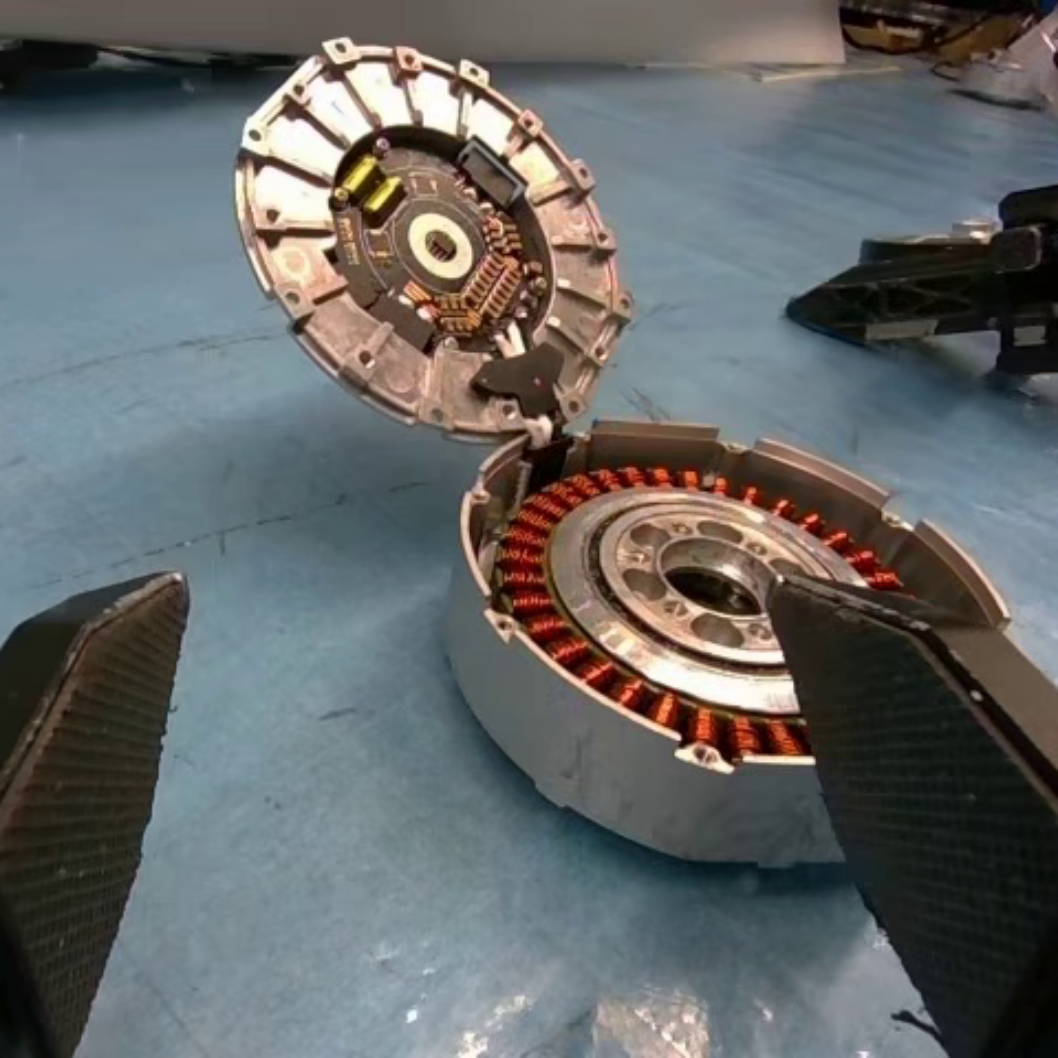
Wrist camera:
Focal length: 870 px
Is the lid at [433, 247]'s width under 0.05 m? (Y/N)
N

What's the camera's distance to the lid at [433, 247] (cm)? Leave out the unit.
18.1

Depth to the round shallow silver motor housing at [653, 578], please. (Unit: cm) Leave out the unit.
15.0

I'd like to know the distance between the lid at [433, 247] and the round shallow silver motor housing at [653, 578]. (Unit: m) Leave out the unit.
0.083

